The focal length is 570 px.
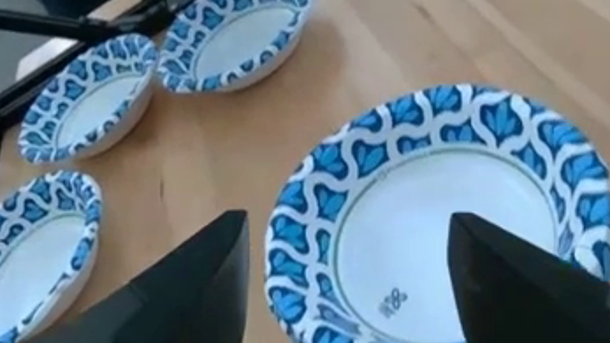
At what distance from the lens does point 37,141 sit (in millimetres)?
645

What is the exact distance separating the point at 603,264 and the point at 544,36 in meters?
0.245

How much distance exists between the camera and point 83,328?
6.3cm

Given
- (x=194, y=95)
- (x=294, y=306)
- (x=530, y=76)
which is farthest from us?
(x=194, y=95)

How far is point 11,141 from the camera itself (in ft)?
2.514

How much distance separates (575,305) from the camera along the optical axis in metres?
0.070

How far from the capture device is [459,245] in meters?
0.102

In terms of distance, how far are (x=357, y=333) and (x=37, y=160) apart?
17.35 inches

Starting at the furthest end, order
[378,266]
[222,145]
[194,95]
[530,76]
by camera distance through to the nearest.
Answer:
[194,95] > [222,145] > [530,76] > [378,266]

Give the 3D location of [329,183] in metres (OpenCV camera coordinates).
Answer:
(0.015, 0.007, 0.357)

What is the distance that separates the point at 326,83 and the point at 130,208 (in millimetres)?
218

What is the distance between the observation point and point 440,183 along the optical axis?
0.351 metres

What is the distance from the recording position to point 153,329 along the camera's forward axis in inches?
2.47

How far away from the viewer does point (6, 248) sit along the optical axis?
0.569m

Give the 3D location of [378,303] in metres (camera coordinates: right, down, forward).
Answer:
(0.042, 0.074, 0.324)

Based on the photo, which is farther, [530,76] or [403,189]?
[530,76]

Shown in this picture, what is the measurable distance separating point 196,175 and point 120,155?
0.127 meters

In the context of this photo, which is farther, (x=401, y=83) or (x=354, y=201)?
(x=401, y=83)

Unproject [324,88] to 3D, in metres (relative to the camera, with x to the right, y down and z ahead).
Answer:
(0.018, -0.076, 0.517)

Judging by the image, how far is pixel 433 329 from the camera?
0.996 feet

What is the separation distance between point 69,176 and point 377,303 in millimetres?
351

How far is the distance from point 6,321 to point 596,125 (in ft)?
1.674

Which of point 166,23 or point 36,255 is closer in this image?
point 36,255
